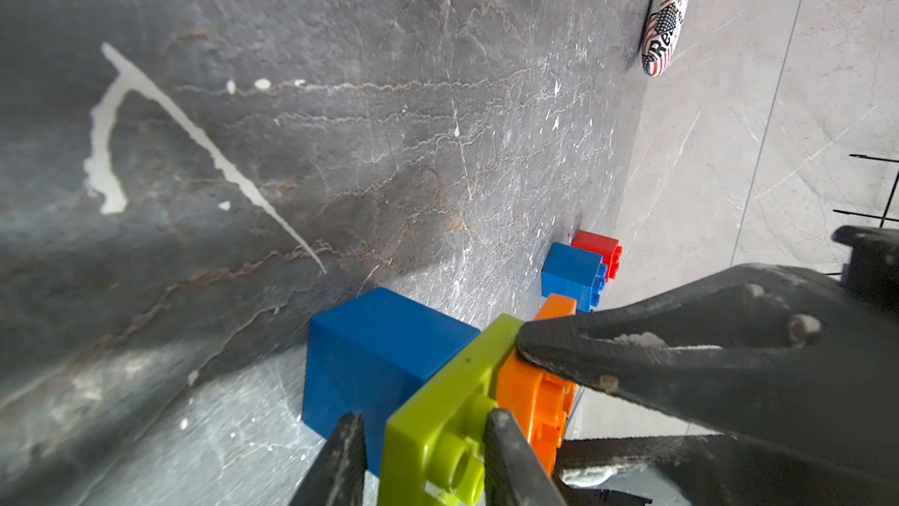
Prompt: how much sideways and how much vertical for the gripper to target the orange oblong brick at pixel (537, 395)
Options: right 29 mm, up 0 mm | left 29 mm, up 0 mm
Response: right 29 mm, up 0 mm

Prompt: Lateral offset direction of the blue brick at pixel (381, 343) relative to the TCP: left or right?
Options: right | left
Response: left

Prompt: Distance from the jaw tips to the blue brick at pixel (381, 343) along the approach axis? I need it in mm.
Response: 19 mm.

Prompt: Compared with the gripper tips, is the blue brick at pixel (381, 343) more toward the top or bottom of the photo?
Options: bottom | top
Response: top

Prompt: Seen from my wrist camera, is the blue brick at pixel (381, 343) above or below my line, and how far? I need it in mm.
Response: Up 9 mm.

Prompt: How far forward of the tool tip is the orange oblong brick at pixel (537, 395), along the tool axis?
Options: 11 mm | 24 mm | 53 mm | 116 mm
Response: 11 mm

